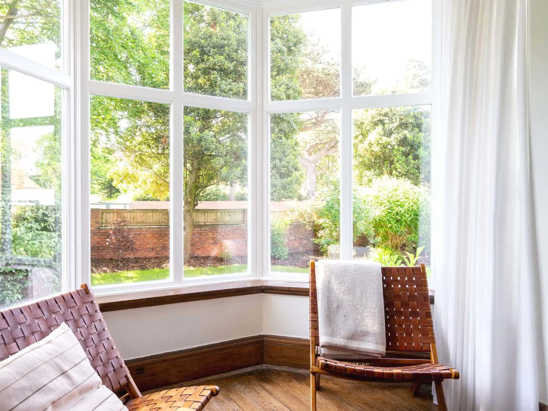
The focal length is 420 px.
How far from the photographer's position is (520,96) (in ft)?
7.24

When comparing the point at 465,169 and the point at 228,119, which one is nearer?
the point at 465,169

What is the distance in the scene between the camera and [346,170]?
319cm

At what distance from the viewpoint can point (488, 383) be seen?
228 centimetres

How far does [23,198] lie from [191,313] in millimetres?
1345

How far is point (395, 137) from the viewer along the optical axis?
3.10 meters

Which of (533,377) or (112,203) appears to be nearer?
(533,377)

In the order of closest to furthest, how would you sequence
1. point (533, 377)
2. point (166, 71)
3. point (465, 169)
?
point (533, 377) → point (465, 169) → point (166, 71)

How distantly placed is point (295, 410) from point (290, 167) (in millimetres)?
1717

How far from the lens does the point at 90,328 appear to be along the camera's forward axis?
2.03 metres

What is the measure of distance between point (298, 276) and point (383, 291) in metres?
0.78

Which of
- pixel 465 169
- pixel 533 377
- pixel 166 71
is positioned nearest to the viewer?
pixel 533 377

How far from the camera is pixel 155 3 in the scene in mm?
2935

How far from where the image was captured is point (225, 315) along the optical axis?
310cm

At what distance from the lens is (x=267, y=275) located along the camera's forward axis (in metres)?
3.38

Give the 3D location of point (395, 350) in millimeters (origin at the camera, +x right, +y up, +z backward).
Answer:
(738, -881, -2624)

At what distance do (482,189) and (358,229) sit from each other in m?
0.98

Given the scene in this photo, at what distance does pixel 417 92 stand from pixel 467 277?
4.43 feet

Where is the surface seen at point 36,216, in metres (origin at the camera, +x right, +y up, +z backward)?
(-1.32, -0.06, -2.28)

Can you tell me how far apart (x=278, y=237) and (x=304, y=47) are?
1493 millimetres

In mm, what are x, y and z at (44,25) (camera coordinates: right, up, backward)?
(-1317, 1031, -2349)

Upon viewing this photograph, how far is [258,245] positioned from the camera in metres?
3.35

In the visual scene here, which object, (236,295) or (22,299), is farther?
(236,295)
